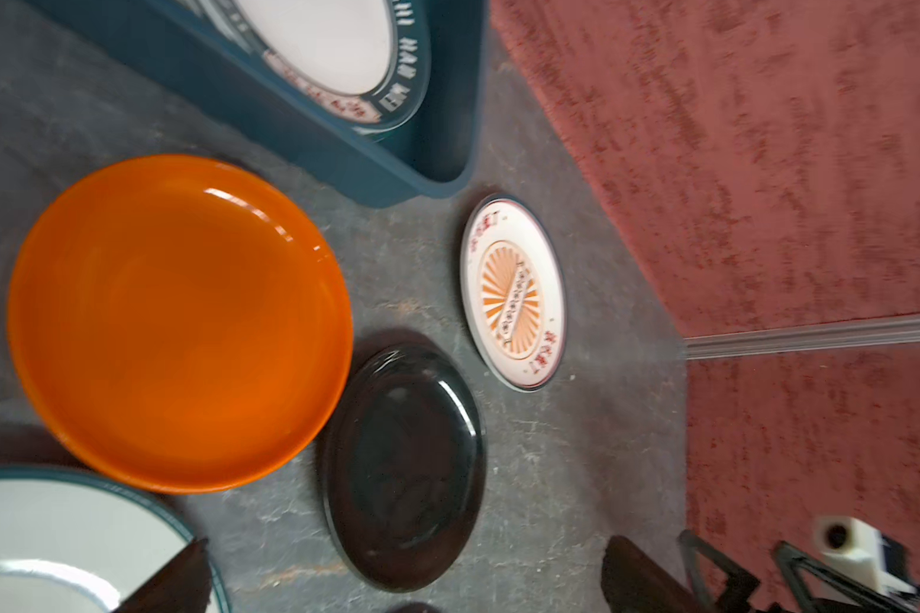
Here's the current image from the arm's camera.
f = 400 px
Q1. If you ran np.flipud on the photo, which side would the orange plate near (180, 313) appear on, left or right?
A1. Left.

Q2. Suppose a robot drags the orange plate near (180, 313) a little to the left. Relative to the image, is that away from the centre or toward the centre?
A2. Away from the centre.

